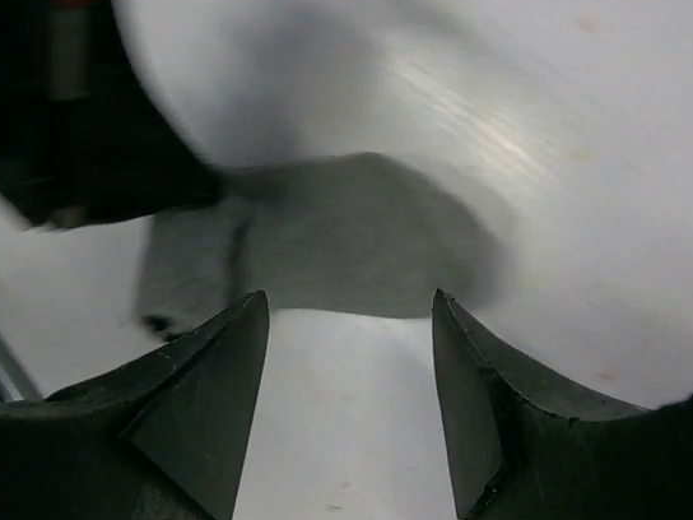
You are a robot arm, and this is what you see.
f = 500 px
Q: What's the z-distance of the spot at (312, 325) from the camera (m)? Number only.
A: 0.254
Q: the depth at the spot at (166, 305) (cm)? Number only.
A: 26.5
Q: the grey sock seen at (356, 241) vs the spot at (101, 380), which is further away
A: grey sock seen at (356, 241)
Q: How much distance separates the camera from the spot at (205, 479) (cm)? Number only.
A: 9.7
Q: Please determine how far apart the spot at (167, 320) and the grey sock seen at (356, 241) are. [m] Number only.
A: 0.108
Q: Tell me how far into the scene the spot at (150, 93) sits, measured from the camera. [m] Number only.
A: 0.208
